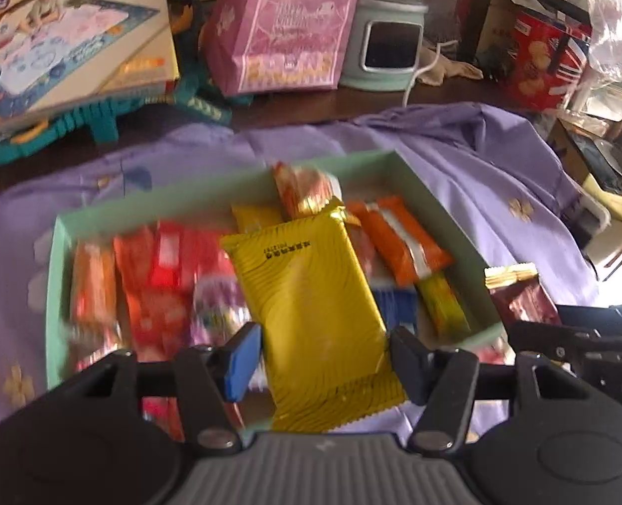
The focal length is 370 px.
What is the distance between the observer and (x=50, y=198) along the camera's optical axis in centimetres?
38.1

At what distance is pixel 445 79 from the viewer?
0.703 meters

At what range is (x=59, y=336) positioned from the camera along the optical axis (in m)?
0.248

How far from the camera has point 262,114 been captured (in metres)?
0.530

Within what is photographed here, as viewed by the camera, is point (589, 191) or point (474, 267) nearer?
point (474, 267)

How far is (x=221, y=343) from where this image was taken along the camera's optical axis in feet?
0.877

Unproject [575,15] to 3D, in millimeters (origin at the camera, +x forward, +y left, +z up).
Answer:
(533, -587, 525)

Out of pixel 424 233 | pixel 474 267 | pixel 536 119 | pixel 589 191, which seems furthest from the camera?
pixel 536 119

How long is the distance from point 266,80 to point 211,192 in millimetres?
244

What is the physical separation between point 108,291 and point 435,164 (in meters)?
0.446

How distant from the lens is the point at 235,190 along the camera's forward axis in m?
0.375

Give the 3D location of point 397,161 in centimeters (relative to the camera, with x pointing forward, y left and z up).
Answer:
(41.4, -10.0, 10.5)

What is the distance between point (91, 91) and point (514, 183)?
59.9 cm

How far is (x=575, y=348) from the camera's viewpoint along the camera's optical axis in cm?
12.5

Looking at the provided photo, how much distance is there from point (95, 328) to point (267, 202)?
221mm

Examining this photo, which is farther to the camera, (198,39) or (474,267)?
(198,39)

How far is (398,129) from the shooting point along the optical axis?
55.4cm
